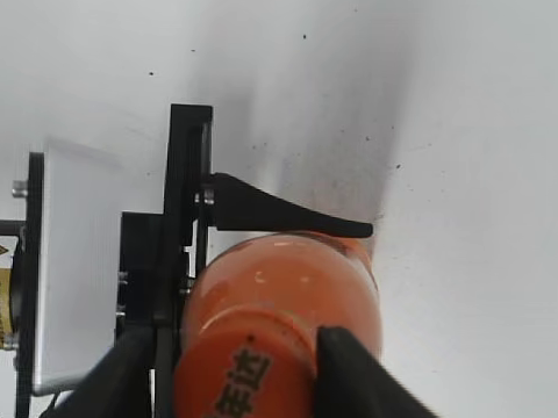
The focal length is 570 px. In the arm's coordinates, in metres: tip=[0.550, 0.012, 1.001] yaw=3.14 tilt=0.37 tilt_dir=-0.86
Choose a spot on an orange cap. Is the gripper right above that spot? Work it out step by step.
Orange cap: pixel (245, 372)
Spot straight below the gripper: (234, 371)
Error right in the image ~ 0.004 m
Error up in the image ~ 0.002 m
Image right, in the arm's axes = (cos(yaw), sin(yaw)) = (cos(3.14), sin(3.14)) = (-1.000, 0.002)
Image up, in the arm's axes = (-sin(yaw), cos(yaw)) = (-0.002, -1.000)
Move = error right * image right + error up * image up = 0.004 * (-1.000, 0.002) + 0.002 * (-0.002, -1.000) = (-0.004, -0.002) m
Goal = tip + move = (0.550, 0.012) + (-0.004, -0.002) = (0.546, 0.010) m
Distance to move = sqrt((-0.004)**2 + (-0.002)**2) = 0.004 m
Lined up (within 0.02 m)? 0.004 < 0.02, so yes
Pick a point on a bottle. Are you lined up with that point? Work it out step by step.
Bottle: pixel (266, 351)
Spot straight below the gripper: (234, 371)
Error right in the image ~ 0.008 m
Error up in the image ~ 0.007 m
Image right, in the arm's axes = (cos(yaw), sin(yaw)) = (cos(3.14), sin(3.14)) = (-1.000, 0.002)
Image up, in the arm's axes = (-sin(yaw), cos(yaw)) = (-0.002, -1.000)
Move = error right * image right + error up * image up = 0.008 * (-1.000, 0.002) + 0.007 * (-0.002, -1.000) = (-0.008, -0.007) m
Goal = tip + move = (0.550, 0.012) + (-0.008, -0.007) = (0.542, 0.005) m
Distance to move = sqrt((-0.008)**2 + (-0.007)**2) = 0.011 m
Lined up (within 0.02 m)? 0.011 < 0.02, so yes
